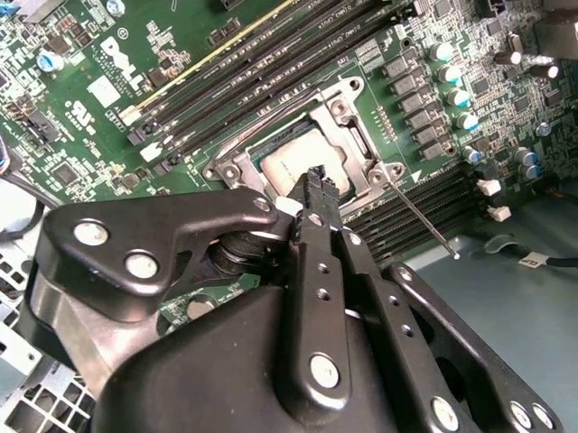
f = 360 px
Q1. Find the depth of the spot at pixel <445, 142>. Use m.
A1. 0.203 m

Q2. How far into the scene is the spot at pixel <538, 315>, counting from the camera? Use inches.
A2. 6.7 in

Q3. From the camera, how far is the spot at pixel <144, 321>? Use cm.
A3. 7.0 cm

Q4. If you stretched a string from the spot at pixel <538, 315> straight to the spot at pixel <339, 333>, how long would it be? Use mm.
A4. 146 mm

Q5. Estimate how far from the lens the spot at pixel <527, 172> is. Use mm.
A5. 203 mm

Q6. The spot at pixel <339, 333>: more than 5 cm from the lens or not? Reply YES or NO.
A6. YES

